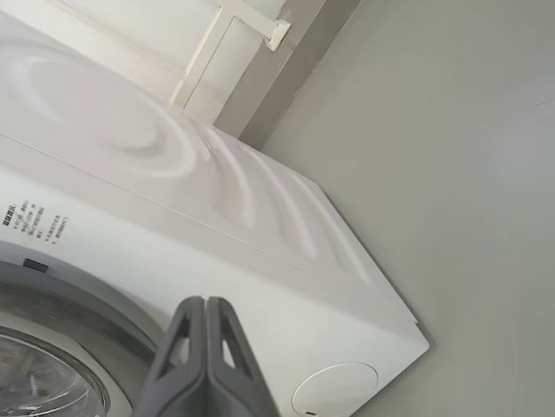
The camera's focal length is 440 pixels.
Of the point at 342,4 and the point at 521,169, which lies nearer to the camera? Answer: point at 521,169
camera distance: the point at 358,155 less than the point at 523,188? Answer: no
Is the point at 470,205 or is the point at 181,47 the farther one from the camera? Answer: point at 181,47
